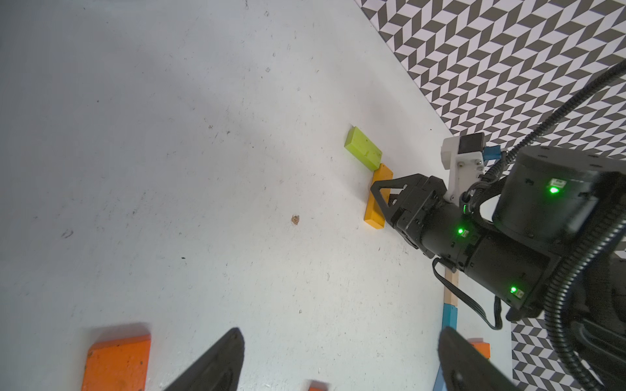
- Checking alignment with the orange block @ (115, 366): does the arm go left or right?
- left
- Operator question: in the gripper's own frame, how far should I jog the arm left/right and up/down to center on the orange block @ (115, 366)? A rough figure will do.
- 0.14m to the left; 0.06m down
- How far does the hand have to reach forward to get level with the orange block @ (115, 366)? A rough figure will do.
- 0.02m
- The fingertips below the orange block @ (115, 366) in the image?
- no
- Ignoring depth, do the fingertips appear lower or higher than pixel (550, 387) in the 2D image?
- higher
